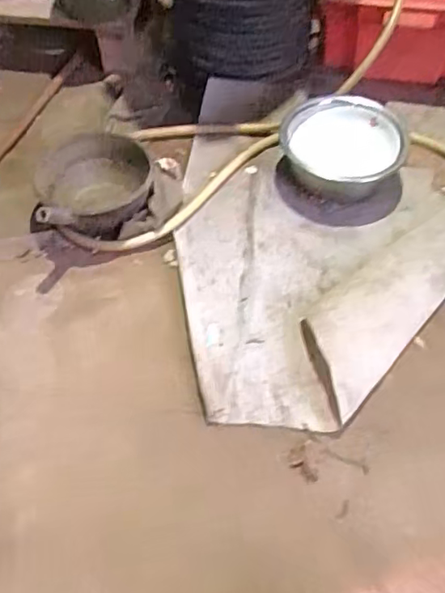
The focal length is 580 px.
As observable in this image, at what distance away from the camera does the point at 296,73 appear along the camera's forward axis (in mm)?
1270

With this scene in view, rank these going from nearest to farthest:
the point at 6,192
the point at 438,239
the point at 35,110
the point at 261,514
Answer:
the point at 261,514, the point at 438,239, the point at 6,192, the point at 35,110

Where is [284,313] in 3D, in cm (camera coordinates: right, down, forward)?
(10.6, 2.8, 99.9)

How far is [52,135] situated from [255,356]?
2.157 ft

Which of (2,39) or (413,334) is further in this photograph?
(2,39)

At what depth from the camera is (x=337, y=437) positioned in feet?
2.872

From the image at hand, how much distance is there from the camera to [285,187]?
3.777 feet

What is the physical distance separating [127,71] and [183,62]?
13.3 centimetres

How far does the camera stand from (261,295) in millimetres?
1023

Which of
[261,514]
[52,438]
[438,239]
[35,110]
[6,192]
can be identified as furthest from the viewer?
[35,110]

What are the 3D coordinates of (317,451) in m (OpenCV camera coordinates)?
(0.139, 0.225, 0.870)

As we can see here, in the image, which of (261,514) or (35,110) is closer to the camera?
(261,514)

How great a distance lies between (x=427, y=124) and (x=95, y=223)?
2.341 feet

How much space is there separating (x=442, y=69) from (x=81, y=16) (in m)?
0.787

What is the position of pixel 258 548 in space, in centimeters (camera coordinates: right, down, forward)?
(4.7, 32.8, 78.6)

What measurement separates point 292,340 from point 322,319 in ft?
0.226

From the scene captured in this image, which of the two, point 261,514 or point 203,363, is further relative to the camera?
point 203,363

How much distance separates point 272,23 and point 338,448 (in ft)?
2.769

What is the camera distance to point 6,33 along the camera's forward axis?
1358 mm

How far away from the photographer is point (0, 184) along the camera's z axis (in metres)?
1.152

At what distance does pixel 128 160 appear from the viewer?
3.779ft

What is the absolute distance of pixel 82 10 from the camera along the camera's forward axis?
122.9cm

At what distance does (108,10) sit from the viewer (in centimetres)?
121.6
